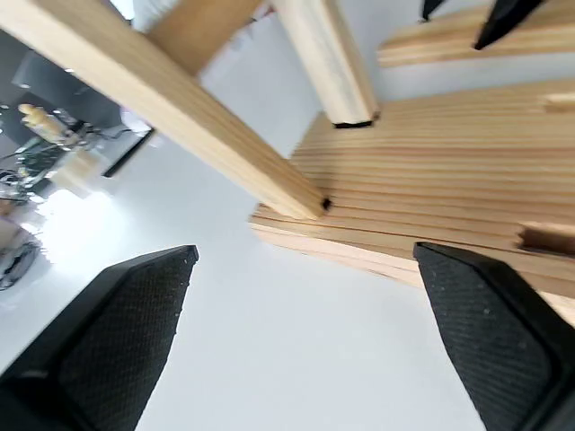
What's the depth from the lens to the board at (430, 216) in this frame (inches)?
5.4
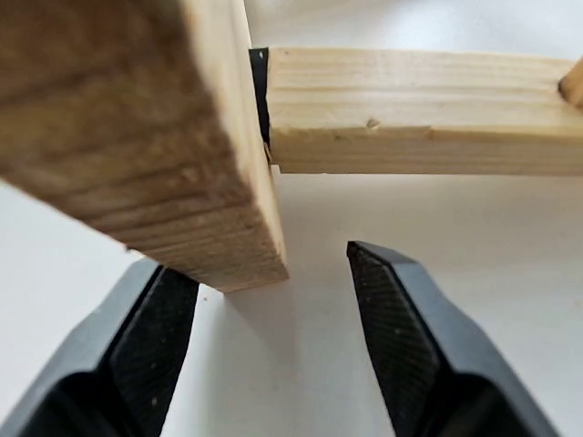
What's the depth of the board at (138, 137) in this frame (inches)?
1.2
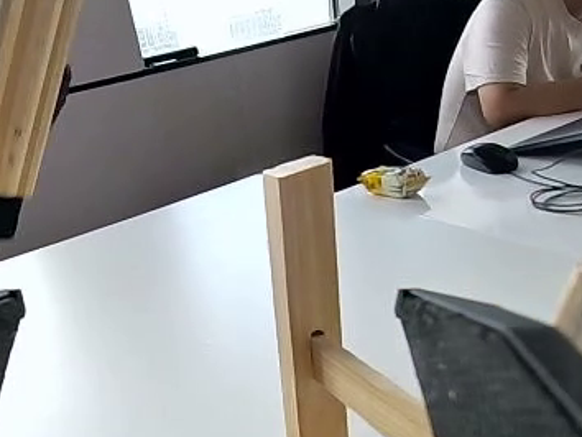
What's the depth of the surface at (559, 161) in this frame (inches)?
34.8
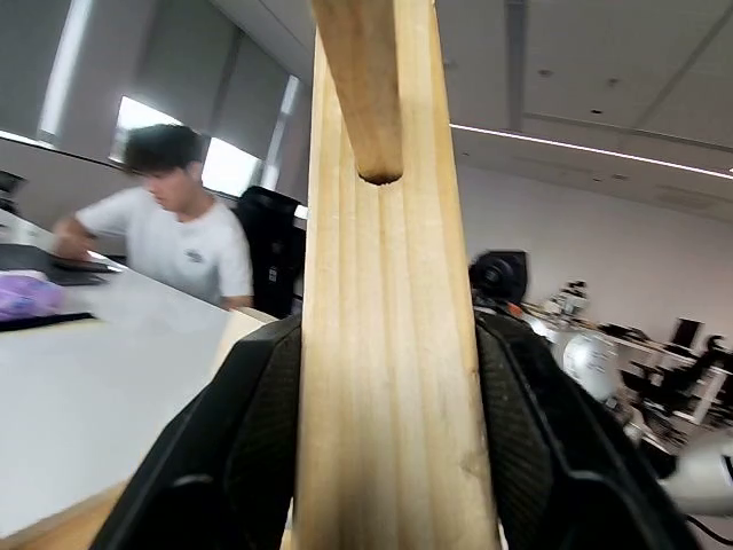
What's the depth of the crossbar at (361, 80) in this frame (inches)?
2.5
